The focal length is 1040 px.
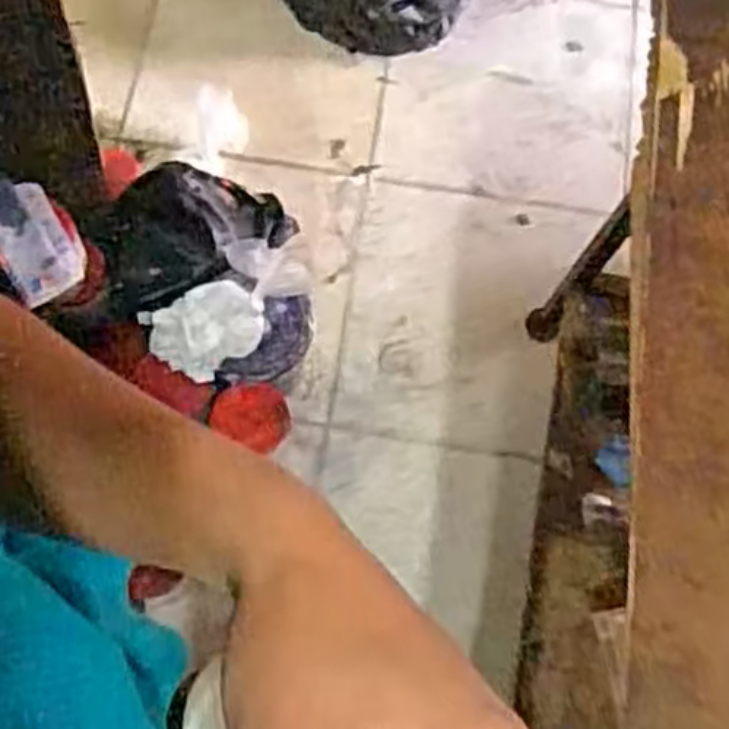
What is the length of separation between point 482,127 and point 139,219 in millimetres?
600

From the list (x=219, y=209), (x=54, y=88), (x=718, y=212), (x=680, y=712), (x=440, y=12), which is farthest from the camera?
(x=440, y=12)

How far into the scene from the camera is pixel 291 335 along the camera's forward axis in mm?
1387

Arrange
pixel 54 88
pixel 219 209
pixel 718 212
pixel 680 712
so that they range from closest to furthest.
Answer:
pixel 680 712 → pixel 718 212 → pixel 54 88 → pixel 219 209

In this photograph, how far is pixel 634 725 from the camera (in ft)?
2.240

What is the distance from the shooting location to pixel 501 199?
5.373 feet

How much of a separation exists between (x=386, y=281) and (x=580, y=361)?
357mm

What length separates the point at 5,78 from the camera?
3.826ft

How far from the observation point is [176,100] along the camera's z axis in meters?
1.594

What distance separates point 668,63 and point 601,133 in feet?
2.921

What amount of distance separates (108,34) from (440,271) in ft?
2.422

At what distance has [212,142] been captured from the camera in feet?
5.263

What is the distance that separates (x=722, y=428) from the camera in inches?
29.11

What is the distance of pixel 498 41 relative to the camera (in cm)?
172.7

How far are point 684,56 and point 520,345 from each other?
0.790 m

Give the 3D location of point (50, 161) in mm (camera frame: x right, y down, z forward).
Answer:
(-388, -251, 1250)

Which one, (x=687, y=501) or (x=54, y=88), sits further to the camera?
(x=54, y=88)

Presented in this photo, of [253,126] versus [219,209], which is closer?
[219,209]

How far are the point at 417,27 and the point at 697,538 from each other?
112.5 centimetres

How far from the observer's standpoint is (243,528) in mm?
328

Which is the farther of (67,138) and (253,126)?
(253,126)

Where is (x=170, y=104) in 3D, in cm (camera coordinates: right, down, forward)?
(-30.6, -40.9, 159.5)

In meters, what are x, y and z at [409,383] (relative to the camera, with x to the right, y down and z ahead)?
(0.066, 0.026, 1.568)
